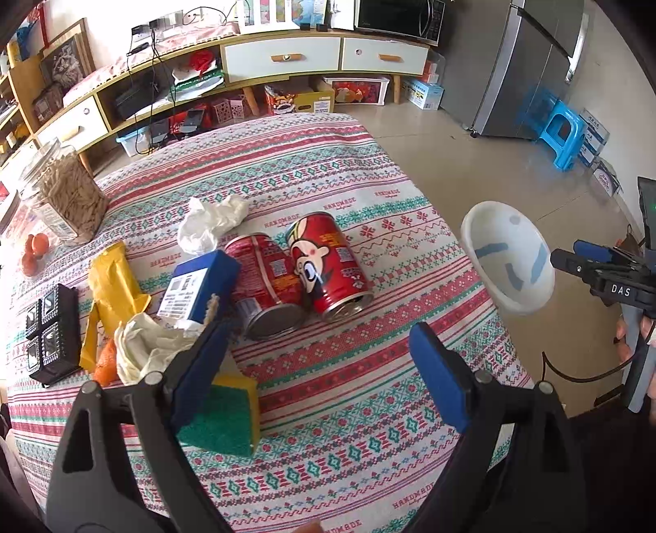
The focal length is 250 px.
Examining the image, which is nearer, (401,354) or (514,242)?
(401,354)

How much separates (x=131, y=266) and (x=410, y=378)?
0.313m

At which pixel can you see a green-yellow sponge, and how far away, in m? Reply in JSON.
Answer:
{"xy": [226, 418], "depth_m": 0.136}

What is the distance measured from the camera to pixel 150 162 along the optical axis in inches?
13.05

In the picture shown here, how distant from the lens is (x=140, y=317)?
0.451 ft

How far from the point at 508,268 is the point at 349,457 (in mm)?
433

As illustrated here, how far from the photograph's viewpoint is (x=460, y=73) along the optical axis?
89.8 cm

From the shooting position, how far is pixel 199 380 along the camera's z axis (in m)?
0.080

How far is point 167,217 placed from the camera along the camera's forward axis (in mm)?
277

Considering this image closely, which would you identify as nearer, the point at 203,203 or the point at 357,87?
the point at 203,203

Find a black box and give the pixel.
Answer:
(49,332)

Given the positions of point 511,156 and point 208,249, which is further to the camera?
point 511,156

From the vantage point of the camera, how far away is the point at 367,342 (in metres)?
0.209

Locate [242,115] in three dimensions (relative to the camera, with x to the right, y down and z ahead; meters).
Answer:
(-0.341, -0.646, 0.981)

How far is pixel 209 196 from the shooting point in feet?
0.966

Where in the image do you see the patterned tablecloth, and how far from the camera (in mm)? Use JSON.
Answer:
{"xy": [349, 390], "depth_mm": 187}

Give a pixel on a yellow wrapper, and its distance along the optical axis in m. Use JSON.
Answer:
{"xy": [111, 287], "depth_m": 0.195}

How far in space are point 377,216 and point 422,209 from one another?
7.2 cm

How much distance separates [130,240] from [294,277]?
221mm

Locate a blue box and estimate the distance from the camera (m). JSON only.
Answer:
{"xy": [205, 287], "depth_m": 0.157}

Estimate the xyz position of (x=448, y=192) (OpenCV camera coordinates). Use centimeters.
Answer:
(46.5, -23.3, 78.9)

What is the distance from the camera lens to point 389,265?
0.822 ft
